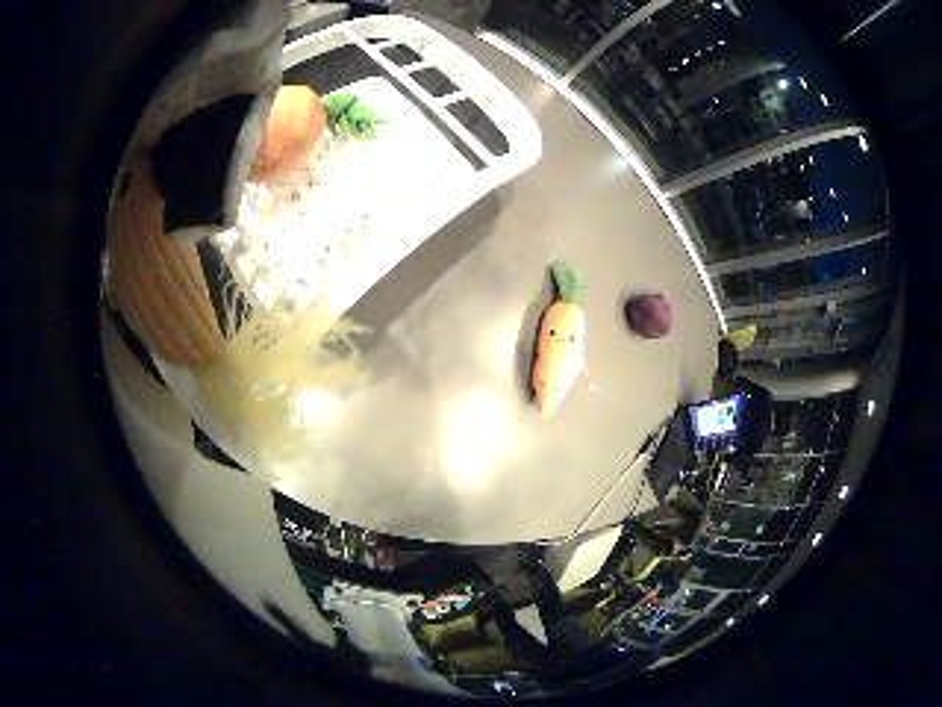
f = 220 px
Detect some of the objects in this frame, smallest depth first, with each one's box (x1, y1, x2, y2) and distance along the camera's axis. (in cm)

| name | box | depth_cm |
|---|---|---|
| orange carrot plush toy | [533, 262, 586, 415] | 27.5 |
| purple round vegetable | [627, 295, 674, 339] | 37.3 |

